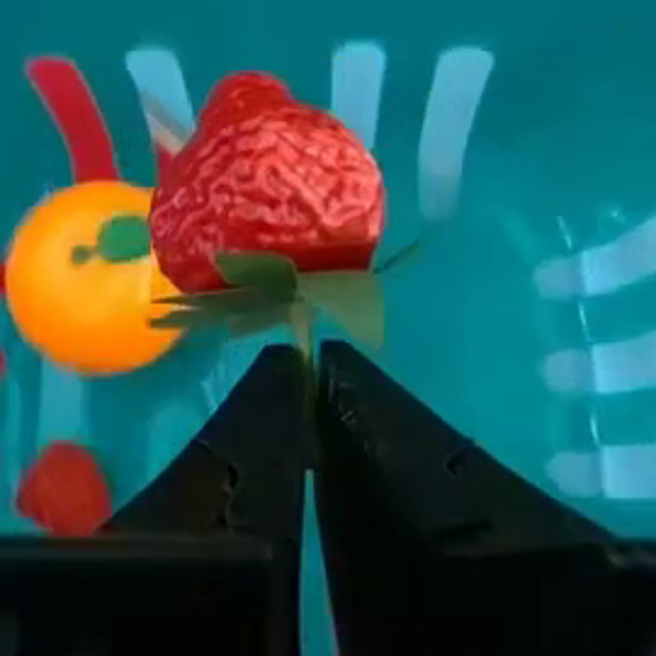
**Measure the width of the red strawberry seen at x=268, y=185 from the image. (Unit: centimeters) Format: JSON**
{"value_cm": 3.2}

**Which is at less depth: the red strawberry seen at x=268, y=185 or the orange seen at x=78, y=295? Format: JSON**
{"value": "red strawberry"}

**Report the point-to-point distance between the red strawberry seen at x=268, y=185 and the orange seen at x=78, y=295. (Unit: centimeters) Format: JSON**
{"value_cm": 9.9}

